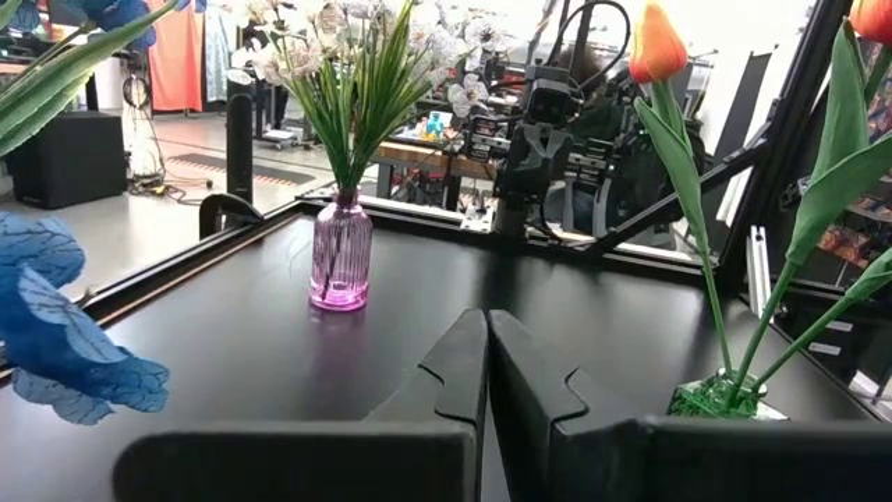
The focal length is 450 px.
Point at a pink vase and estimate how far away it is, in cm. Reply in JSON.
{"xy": [342, 236], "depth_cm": 45.9}
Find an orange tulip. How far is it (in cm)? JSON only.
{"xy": [658, 49], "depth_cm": 25.4}
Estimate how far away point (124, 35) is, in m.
0.154
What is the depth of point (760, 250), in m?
0.680
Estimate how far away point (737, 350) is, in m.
0.525
